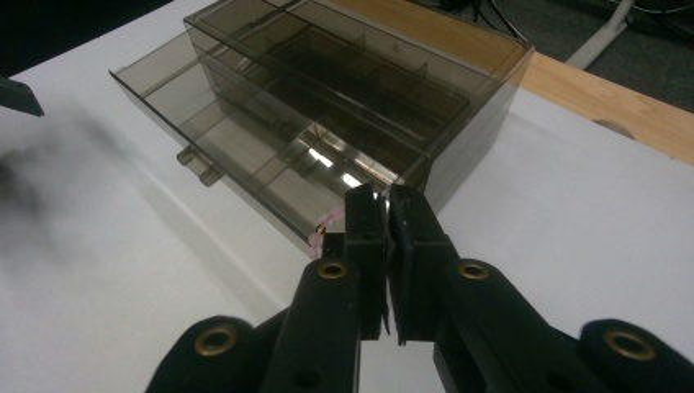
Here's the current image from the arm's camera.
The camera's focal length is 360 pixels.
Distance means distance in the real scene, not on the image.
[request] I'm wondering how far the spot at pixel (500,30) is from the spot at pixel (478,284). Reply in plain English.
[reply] Straight line: 66.6 inches.
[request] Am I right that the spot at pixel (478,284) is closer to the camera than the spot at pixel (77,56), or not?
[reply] yes
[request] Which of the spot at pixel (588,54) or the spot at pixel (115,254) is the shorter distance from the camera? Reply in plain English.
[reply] The spot at pixel (115,254) is closest.
